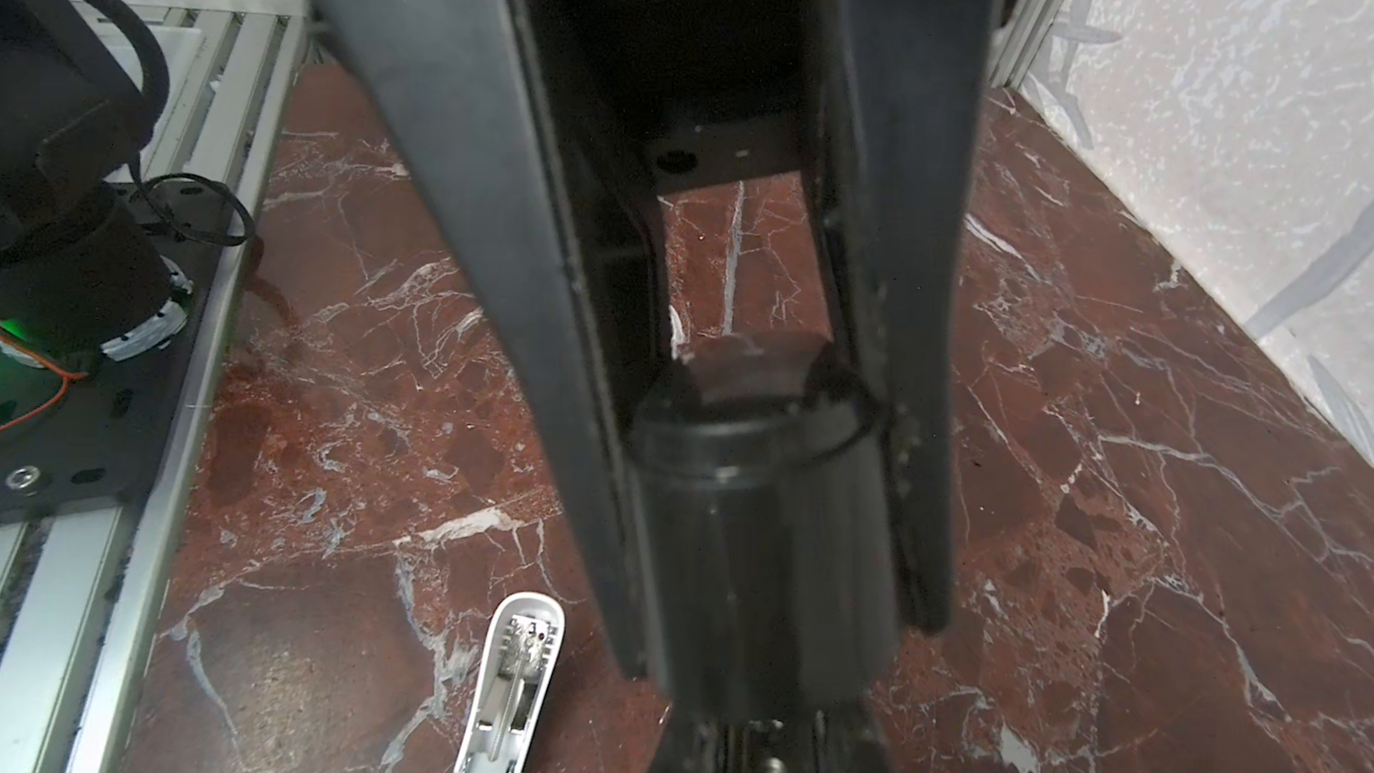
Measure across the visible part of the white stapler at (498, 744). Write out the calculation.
Physical size ≈ 2.4 cm
Opposite edges: (464, 734), (528, 753)
Size in pixels = √((528 − 464)² + (753 − 734)²) = 67 px
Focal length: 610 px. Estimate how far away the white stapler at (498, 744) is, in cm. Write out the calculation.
Distance from the camera = focal length × physical size ÷ size in pixels = 610 × 2.4 ÷ 67 = 21.9 cm
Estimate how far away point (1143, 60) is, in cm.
60.6
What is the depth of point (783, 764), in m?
0.071
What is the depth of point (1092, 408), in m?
0.416
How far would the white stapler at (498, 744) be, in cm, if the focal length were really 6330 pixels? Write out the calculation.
Distance from the camera = focal length × physical size ÷ size in pixels = 6330 × 2.4 ÷ 67 = 226.7 cm
